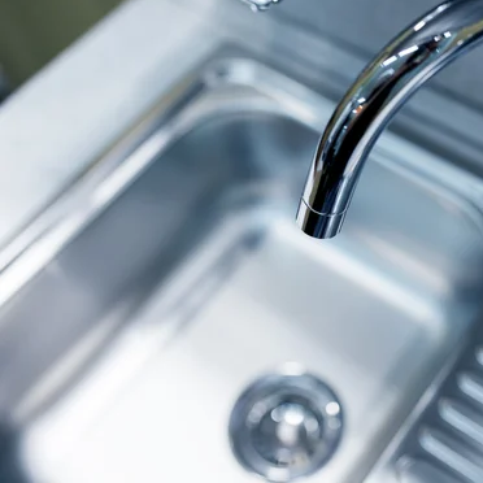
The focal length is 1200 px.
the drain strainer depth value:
106.1 centimetres.
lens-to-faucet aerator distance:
73.6 centimetres.
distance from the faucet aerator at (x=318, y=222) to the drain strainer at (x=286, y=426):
37.5 centimetres.
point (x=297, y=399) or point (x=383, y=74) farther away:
Point (x=297, y=399).
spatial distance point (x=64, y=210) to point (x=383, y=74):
41.8 centimetres.
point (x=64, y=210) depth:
100.1 centimetres.
